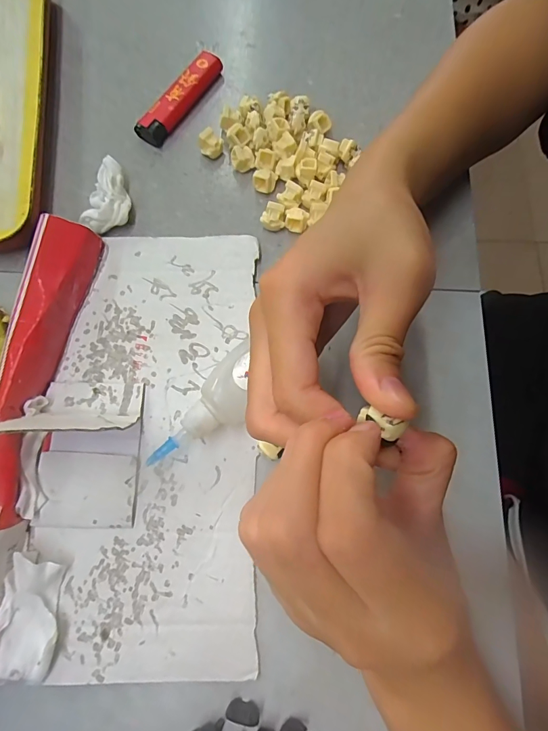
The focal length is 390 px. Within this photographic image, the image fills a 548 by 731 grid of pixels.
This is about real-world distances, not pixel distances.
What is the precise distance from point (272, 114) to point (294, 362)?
0.200 meters

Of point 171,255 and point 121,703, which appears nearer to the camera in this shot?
point 121,703

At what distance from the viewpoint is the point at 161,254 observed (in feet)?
0.803

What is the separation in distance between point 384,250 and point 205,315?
0.410ft

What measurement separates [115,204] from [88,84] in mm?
117

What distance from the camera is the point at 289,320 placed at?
141mm

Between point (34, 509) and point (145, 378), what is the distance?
0.278ft

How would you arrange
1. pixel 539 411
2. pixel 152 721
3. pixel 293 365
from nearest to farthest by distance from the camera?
pixel 293 365
pixel 152 721
pixel 539 411

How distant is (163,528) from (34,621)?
0.070m

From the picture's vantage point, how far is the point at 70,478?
0.207 m

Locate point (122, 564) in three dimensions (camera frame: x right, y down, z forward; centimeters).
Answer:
(-7.8, 10.2, 20.1)

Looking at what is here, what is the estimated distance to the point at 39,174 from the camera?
24.2 cm

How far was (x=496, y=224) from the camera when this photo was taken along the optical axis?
104.7 centimetres

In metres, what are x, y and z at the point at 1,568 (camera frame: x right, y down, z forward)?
(-0.128, 0.096, 0.185)

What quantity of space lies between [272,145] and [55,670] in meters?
0.317

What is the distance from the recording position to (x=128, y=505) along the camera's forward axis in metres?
0.204

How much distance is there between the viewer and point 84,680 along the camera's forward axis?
0.187 m

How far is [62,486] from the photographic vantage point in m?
0.205

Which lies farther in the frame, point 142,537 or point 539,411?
point 539,411

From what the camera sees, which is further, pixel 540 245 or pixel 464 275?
pixel 540 245

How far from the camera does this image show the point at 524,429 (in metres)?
0.349

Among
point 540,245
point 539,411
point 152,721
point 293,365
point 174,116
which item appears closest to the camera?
point 293,365

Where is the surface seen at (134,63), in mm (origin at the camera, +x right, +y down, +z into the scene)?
(-101, -219, 285)
